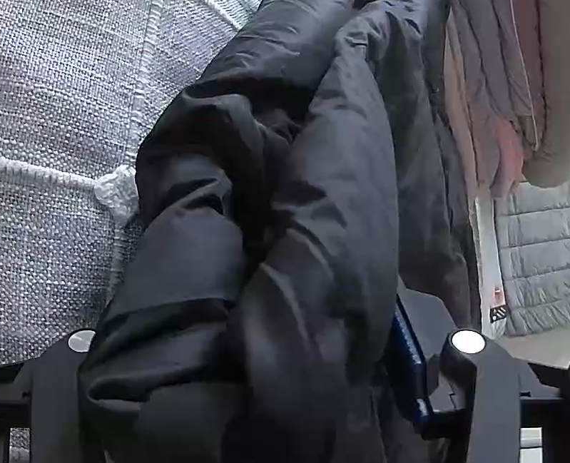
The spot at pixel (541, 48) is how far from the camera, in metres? 0.67 m
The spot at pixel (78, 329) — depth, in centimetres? 10 cm
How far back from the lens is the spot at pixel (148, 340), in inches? 3 in
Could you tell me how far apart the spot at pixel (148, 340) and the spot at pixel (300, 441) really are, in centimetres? 3 cm
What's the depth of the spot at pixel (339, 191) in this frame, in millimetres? 91 mm
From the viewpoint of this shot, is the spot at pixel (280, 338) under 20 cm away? Yes
